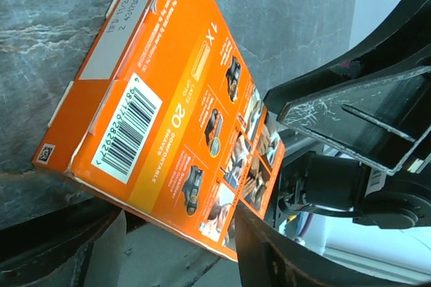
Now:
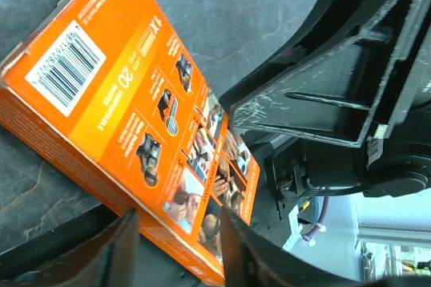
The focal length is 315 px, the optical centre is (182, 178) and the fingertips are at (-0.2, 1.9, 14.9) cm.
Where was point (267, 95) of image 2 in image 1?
[325, 102]
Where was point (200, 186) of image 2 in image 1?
[232, 194]
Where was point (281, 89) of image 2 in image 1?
[340, 99]
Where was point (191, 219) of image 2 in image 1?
[220, 227]
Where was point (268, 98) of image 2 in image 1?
[325, 104]
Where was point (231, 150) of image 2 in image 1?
[263, 145]
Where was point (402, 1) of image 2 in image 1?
out of view
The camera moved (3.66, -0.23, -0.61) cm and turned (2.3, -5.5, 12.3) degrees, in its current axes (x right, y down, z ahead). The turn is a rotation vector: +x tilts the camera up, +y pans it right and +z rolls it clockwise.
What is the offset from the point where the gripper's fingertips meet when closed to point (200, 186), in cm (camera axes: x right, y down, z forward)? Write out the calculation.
In image 1: (232, 194)
Lens distortion: small
Without the rotation = (232, 194) rotated by (-2.3, 5.5, -12.3) degrees = (267, 193)
Parallax in x = 267 − 200 = 67 px
Pixels from centre = 267 − 182 = 85 px
Depth = (focal length × move right − pixels from centre × move ahead) / parallax = (315 × 3.66 − 85 × (-0.61)) / 67 = (1152.9 − (-51.85)) / 67 = 1204.75 / 67 = 18.0 cm
Right of the camera = (x − centre x) × depth / focal length = (200 − 182) × 18.0 / 315 = 1.0 cm
Down from the camera = (y − centre y) × depth / focal length = (186 − 178) × 18.0 / 315 = 0.5 cm
Offset = (right, down, depth) − fingertips = (1.0, 0.5, 18.0) − (-0.2, 1.9, 14.9) = (1.2, -1.4, 3.1) cm
Would the fingertips close on that exact spot? no
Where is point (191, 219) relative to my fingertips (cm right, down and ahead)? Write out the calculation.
In image 1: (220, 227)
Lens distortion: small
Without the rotation = (220, 227) rotated by (-2.3, 5.5, -12.3) degrees = (263, 228)
Parallax in x = 263 − 191 = 72 px
Pixels from centre = 263 − 182 = 81 px
Depth = (focal length × move right − pixels from centre × move ahead) / parallax = (315 × 3.66 − 81 × (-0.61)) / 72 = (1152.9 − (-49.41)) / 72 = 1202.31 / 72 = 16.7 cm
Right of the camera = (x − centre x) × depth / focal length = (191 − 182) × 16.7 / 315 = 0.5 cm
Down from the camera = (y − centre y) × depth / focal length = (219 − 178) × 16.7 / 315 = 2.2 cm
Offset = (right, down, depth) − fingertips = (0.5, 2.2, 16.7) − (-0.2, 1.9, 14.9) = (0.7, 0.3, 1.8) cm
Would the fingertips close on that exact spot? maybe
